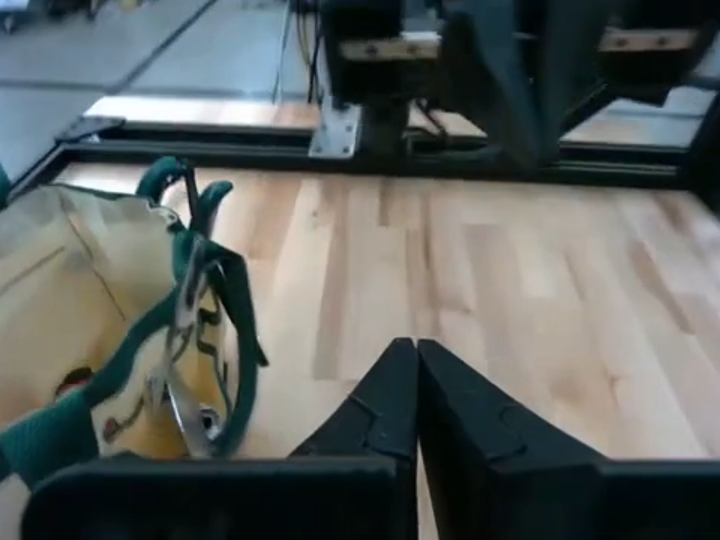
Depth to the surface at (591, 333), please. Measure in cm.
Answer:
The surface at (591, 333) sits about 38.6 cm away.
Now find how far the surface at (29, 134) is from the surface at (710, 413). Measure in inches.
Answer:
About 107.7 in.
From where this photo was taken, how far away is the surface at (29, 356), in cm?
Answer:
It's roughly 27.9 cm from the lens.
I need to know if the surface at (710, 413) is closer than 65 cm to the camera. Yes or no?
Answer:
yes
